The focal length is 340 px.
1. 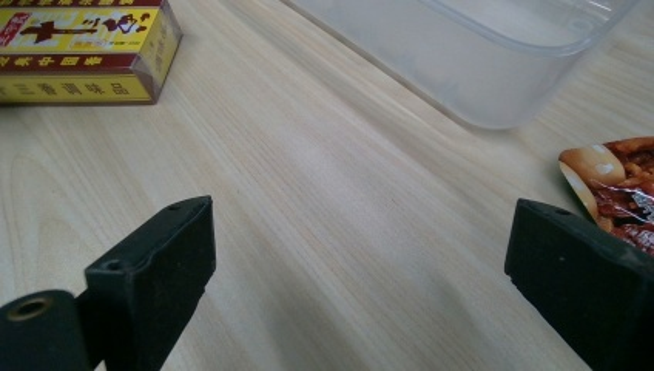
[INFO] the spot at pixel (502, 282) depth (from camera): 4.7 in.
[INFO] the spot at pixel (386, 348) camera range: 4.3 in.
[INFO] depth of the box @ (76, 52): 6.2 in.
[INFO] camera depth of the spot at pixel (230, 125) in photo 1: 6.4 in.
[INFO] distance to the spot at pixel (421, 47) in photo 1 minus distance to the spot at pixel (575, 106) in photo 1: -0.9 in.
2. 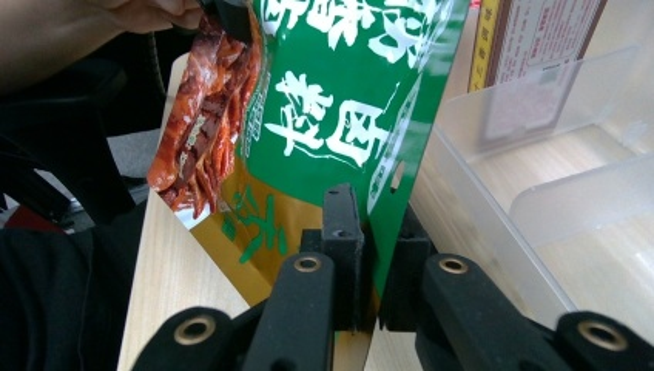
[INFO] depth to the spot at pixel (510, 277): 7.1 in.
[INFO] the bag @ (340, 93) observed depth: 5.4 in.
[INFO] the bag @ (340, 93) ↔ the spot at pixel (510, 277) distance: 5.4 in.
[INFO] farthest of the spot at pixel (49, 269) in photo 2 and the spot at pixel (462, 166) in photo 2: The spot at pixel (49, 269) in photo 2.
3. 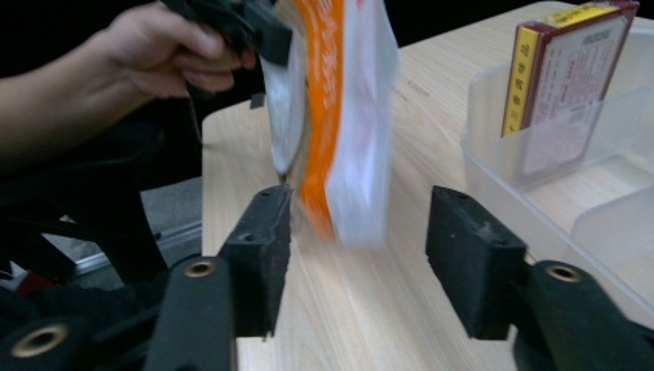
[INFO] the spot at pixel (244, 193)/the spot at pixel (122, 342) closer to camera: The spot at pixel (122, 342).
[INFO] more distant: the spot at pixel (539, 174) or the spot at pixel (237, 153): The spot at pixel (237, 153).
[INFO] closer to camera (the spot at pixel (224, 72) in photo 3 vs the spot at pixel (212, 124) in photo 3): The spot at pixel (224, 72) in photo 3.
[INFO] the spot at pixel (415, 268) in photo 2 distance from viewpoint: 3.0 in.
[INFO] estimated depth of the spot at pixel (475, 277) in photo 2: 2.6 in.
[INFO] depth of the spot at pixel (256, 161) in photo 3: 15.3 in.
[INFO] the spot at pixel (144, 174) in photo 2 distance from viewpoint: 51.6 in.
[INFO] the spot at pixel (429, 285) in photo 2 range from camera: 2.7 in.
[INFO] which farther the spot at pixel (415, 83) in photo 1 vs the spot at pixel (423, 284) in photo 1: The spot at pixel (415, 83) in photo 1.
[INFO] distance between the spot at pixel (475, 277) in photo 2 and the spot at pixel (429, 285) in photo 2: 0.4 in.
